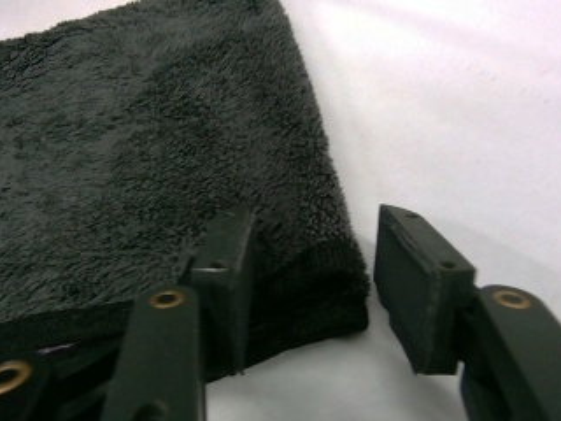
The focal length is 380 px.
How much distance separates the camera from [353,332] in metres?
0.096

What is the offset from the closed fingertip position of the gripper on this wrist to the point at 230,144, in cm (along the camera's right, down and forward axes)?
(-2.6, -2.8, 1.3)

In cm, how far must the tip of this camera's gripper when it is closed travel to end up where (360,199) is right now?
2.5

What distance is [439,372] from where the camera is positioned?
72mm

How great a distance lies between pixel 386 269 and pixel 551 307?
55 mm

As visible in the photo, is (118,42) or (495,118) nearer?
(495,118)

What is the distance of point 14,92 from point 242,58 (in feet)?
0.349

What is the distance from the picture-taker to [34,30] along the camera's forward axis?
0.640 ft

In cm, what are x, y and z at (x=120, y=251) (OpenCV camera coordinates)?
(-4.5, 1.1, 10.6)

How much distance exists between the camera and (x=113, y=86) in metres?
0.161

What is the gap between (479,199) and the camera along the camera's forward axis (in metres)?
0.121

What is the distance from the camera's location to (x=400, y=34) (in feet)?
0.519

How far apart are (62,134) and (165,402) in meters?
0.135

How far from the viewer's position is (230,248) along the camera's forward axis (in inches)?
3.08

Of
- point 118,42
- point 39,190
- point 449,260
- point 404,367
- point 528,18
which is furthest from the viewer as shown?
point 118,42

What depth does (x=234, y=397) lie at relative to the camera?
10.5 cm

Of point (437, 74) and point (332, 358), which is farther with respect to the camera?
point (437, 74)

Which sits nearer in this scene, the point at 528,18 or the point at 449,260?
the point at 449,260

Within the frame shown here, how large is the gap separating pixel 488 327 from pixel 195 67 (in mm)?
139

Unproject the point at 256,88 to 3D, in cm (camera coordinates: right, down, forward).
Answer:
(-0.8, -4.4, 13.6)

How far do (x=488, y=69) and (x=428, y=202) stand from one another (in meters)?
0.063

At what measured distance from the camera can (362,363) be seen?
0.340 feet

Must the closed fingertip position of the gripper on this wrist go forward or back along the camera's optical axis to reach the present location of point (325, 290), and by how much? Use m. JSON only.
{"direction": "back", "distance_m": 0.022}

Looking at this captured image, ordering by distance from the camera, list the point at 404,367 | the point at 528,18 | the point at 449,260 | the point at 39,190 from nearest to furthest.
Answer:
the point at 449,260 < the point at 404,367 < the point at 39,190 < the point at 528,18

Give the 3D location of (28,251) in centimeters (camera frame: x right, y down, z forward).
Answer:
(-7.6, 1.2, 11.4)

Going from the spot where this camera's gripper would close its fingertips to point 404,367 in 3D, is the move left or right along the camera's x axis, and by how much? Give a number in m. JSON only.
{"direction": "right", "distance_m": 0.024}

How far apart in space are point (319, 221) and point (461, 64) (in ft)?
0.326
